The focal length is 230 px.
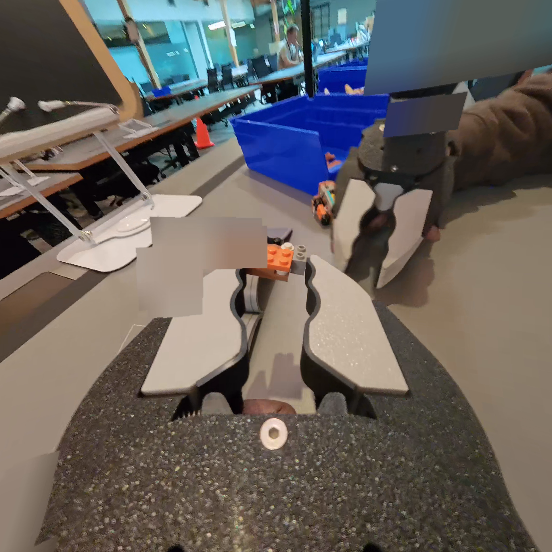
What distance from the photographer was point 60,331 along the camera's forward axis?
0.27 metres

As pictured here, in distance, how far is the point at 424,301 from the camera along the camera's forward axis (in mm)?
217

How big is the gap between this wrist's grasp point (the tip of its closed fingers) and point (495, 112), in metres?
0.33

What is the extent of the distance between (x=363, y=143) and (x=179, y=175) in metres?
0.52

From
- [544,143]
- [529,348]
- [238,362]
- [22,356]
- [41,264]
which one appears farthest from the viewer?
[41,264]

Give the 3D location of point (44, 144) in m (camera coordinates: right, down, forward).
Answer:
(-0.322, -0.183, 0.322)

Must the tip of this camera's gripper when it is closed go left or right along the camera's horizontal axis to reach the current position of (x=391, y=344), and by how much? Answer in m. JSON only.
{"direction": "right", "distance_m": 0.038}

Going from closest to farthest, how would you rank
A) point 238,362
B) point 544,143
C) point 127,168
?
point 238,362 < point 544,143 < point 127,168

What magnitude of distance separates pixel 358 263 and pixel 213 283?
8.09 inches

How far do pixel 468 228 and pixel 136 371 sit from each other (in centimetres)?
35.4

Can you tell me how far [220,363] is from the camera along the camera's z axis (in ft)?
0.23

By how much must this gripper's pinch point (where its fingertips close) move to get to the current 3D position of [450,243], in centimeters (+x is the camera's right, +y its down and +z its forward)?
(20.0, -2.7, 12.1)

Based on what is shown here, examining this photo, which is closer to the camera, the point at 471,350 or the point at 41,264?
the point at 471,350

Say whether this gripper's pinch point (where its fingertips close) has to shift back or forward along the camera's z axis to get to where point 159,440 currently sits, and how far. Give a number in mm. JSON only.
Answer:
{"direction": "back", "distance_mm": 95}

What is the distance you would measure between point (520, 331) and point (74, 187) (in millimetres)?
2224

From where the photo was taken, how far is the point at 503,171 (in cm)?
29.8

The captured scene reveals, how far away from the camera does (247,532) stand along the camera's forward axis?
3.8 cm

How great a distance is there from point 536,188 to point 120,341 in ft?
1.80

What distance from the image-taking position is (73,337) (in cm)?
25.6

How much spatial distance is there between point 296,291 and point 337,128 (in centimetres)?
45.4

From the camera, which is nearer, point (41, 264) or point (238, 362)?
point (238, 362)

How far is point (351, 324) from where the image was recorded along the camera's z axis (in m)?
0.08

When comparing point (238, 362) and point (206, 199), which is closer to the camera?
point (238, 362)

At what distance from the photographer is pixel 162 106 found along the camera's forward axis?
187.62 inches

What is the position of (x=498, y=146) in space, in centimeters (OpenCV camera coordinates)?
(26.3, -15.3, 27.5)

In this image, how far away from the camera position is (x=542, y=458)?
0.13m

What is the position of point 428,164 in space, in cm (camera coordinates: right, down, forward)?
(13.0, -9.5, 19.7)
